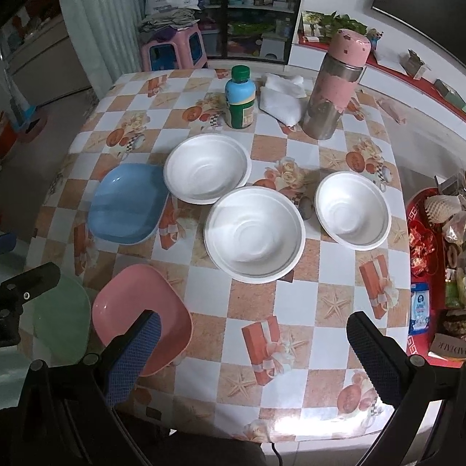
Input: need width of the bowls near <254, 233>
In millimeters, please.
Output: approximately 130 mm
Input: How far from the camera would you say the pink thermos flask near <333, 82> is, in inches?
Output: approximately 10 in
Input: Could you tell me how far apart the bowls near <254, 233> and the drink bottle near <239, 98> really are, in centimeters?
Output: approximately 23 cm
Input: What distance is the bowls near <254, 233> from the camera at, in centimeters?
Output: approximately 33 cm
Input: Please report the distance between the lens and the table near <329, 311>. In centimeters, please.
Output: approximately 30 cm
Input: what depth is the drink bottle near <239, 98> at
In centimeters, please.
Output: approximately 30 cm
